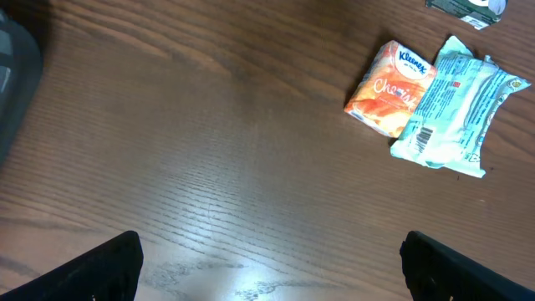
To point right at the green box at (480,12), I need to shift 0.20 meters right and 0.08 meters up.
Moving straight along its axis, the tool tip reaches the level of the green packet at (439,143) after 0.16 meters.
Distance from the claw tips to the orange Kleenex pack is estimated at 0.21 meters.
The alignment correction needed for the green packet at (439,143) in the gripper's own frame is 0.16 meters right and 0.03 meters down.
